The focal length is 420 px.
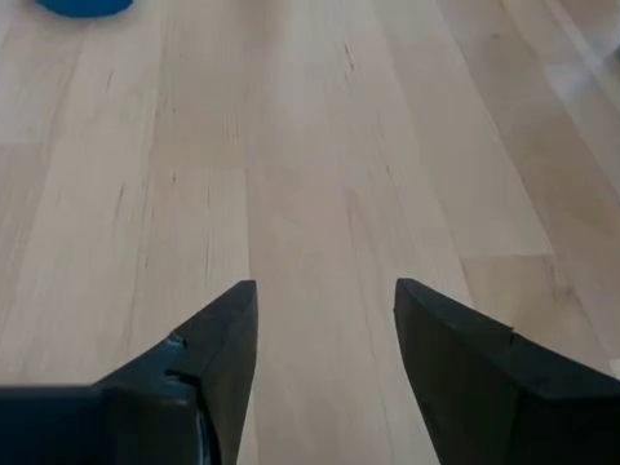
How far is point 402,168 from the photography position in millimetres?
217

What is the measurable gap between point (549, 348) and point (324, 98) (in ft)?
0.537

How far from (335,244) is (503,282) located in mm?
75

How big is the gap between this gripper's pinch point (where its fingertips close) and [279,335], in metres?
0.060

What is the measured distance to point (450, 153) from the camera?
0.227m

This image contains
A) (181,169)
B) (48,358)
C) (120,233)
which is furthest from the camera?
(181,169)

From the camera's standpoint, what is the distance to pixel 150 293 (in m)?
0.166

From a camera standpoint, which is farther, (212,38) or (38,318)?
(212,38)

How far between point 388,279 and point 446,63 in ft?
0.527

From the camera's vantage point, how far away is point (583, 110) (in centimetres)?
25.7

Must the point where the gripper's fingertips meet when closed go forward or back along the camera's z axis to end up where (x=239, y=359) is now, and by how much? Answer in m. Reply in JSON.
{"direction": "back", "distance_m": 0.028}

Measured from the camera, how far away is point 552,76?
27.1cm

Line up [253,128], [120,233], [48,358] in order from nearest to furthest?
[48,358]
[120,233]
[253,128]

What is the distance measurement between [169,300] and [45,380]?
51mm

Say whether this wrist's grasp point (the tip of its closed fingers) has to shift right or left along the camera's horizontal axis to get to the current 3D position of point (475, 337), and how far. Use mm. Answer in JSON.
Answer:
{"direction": "right", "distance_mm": 25}

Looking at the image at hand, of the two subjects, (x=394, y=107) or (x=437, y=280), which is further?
(x=394, y=107)

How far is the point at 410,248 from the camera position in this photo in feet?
0.630

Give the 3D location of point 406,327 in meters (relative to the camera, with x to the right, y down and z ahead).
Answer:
(0.022, 0.022, 0.098)

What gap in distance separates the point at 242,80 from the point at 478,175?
0.139 meters

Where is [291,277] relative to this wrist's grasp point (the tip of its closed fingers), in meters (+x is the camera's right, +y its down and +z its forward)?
(-0.012, 0.000, 0.068)

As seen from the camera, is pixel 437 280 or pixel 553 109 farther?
pixel 553 109

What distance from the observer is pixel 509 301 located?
0.602ft

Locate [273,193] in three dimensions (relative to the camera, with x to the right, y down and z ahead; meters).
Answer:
(-0.018, -0.019, 0.200)

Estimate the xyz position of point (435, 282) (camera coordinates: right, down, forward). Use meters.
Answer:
(0.054, 0.021, 0.184)

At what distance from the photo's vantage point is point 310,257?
0.184m

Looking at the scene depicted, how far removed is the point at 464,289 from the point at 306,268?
68 mm

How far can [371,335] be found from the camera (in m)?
0.168
